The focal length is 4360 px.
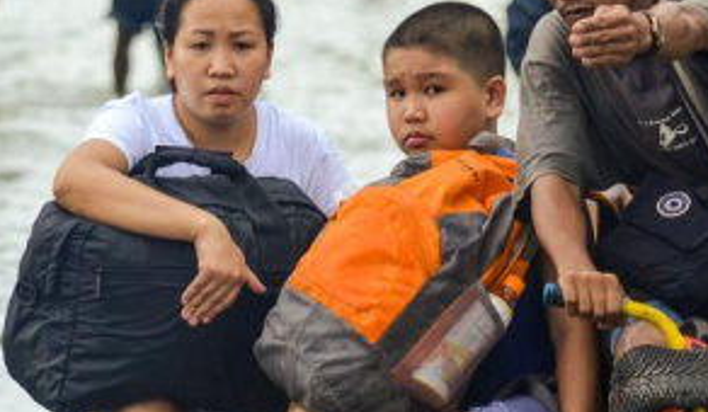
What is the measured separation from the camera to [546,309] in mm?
7384

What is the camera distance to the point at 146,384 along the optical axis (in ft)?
24.8

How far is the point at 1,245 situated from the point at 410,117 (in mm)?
8445

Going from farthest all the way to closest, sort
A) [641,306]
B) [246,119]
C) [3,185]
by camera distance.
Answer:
[3,185]
[246,119]
[641,306]

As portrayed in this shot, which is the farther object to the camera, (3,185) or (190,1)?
(3,185)

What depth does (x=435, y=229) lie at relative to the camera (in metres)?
7.25

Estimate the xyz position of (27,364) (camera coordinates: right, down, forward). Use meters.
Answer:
(-0.57, 0.28, 7.63)

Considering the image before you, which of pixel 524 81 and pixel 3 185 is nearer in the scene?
pixel 524 81

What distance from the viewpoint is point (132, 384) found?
755 cm

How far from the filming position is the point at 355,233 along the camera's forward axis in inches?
285

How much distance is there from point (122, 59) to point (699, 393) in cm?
1616

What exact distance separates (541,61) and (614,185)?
27cm

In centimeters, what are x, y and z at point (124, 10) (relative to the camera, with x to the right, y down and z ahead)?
(-117, -100, 2227)

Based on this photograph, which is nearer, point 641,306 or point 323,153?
point 641,306

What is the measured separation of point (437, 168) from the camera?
294 inches

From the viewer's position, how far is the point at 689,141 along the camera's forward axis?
24.3 ft

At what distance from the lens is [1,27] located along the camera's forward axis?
2847 centimetres

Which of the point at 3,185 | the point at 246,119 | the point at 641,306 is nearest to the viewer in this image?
the point at 641,306

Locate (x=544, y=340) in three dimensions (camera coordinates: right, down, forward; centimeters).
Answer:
(32, 23, 743)

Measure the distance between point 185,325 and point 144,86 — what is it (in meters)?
15.9

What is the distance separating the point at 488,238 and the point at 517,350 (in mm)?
225

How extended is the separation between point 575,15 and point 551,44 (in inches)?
3.9

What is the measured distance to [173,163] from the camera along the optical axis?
25.6 feet
